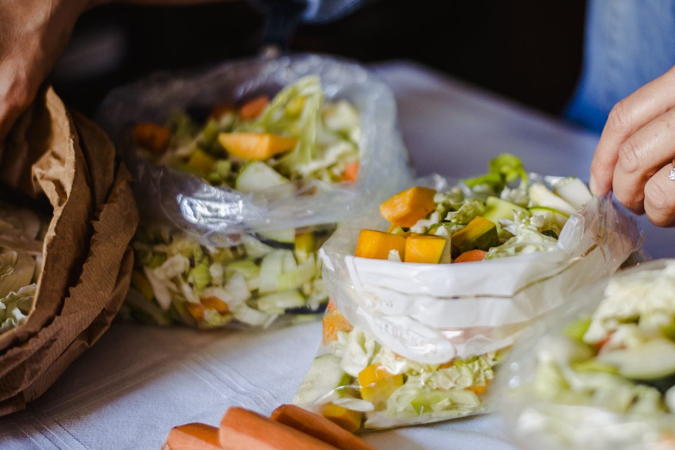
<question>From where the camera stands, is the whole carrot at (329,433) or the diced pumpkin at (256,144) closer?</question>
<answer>the whole carrot</answer>
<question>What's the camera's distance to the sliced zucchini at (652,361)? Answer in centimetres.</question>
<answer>43.8 cm</answer>
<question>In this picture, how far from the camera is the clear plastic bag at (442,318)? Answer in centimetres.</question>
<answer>50.8 cm</answer>
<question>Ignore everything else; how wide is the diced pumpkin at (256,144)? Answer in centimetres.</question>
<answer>1.8 cm</answer>
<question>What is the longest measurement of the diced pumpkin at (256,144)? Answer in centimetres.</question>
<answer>5.1 cm</answer>
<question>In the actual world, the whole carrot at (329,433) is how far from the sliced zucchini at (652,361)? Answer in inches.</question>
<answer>7.0 in</answer>
